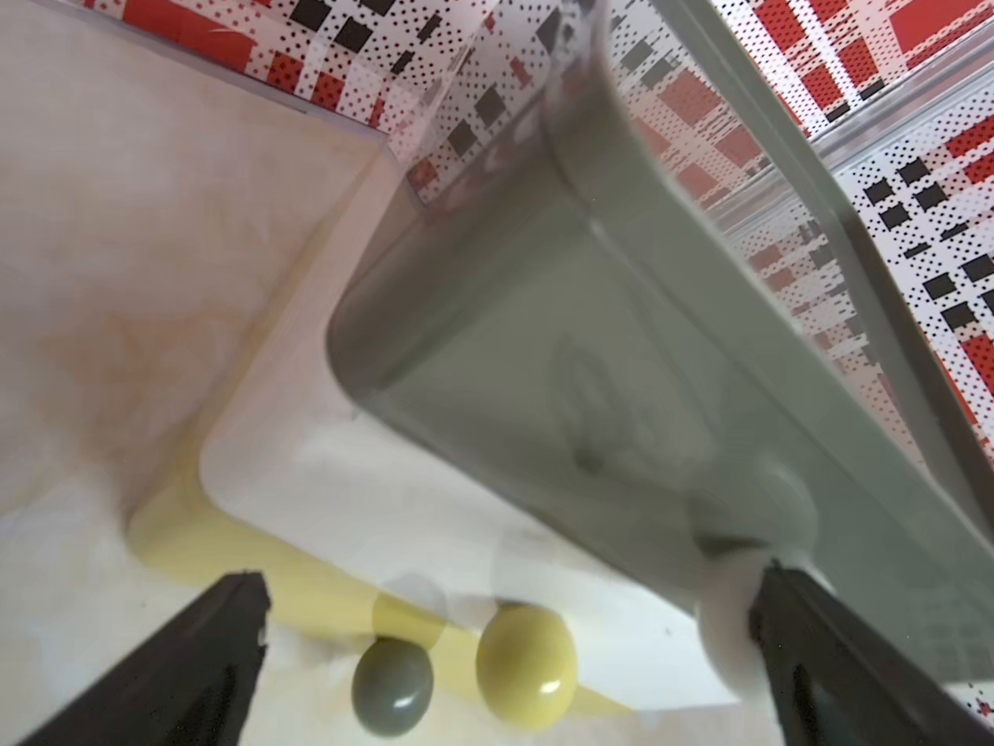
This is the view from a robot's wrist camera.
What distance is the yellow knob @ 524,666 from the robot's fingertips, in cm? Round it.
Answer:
6 cm
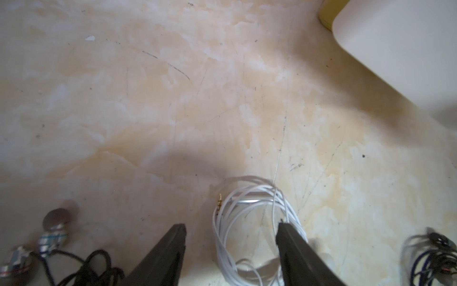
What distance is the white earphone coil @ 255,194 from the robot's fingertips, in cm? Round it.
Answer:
5 cm
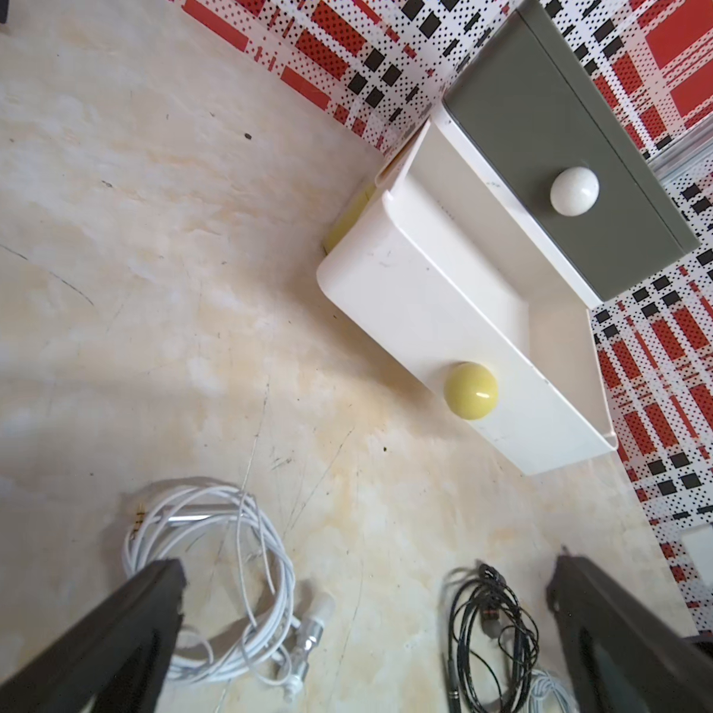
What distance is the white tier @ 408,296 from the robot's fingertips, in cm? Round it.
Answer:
13 cm
